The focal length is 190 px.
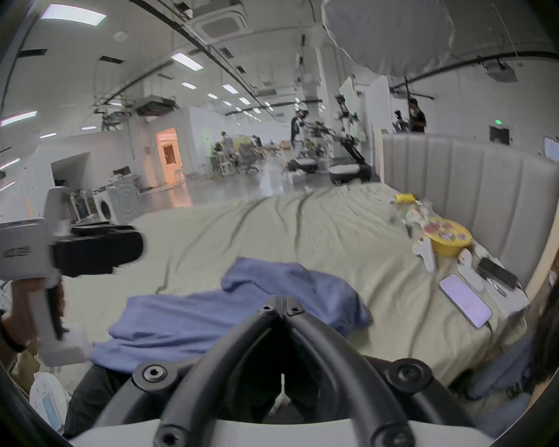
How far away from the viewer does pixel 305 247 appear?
0.610 metres

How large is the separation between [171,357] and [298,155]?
4.381m

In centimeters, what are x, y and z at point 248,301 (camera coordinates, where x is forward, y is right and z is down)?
(42.6, -7.6, 19.3)

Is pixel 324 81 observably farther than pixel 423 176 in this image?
Yes

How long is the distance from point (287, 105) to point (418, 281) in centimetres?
778.2

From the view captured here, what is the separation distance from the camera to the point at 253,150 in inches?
203.67

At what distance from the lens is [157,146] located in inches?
248.55

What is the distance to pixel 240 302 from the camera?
42.5cm

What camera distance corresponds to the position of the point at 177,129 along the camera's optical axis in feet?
20.207

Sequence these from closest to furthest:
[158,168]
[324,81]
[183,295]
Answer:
[183,295], [324,81], [158,168]

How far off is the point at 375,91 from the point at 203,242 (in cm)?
347.7

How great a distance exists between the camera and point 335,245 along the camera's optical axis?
23.40 inches

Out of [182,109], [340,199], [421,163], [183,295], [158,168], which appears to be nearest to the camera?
[183,295]

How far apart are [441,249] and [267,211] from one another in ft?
2.579

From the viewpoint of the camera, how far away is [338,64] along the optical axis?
171.77 inches

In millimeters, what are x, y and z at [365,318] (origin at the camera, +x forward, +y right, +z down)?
(321, 175, 195)

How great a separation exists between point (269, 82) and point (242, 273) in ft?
27.548

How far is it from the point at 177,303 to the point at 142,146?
837.5 cm

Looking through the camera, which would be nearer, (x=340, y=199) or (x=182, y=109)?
(x=340, y=199)

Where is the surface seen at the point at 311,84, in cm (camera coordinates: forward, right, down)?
(590.7, 124.7, -551.1)

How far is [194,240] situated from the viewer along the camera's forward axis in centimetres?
75.8

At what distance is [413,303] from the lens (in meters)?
0.326

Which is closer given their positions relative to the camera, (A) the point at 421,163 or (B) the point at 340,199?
(A) the point at 421,163
